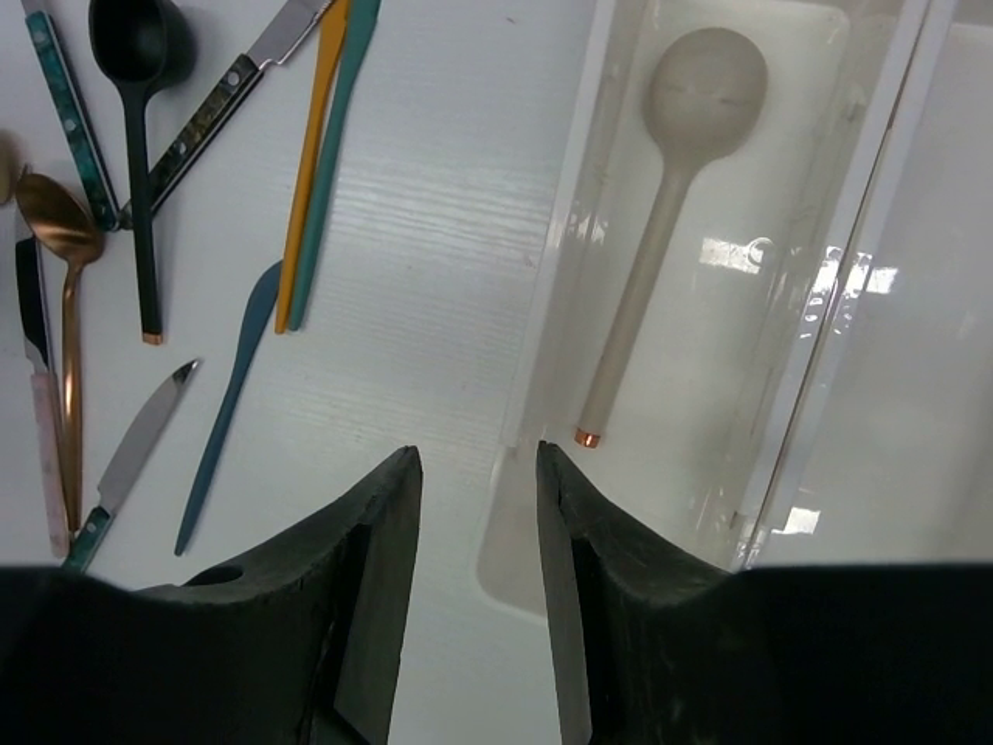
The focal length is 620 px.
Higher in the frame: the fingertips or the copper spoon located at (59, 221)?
The copper spoon located at (59, 221)

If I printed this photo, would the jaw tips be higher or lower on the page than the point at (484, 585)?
Higher

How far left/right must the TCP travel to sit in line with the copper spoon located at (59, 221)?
0.227 metres to the left

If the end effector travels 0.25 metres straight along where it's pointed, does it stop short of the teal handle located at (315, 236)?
No

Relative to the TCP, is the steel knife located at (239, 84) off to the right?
No

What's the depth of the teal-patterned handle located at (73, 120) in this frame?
0.321 metres

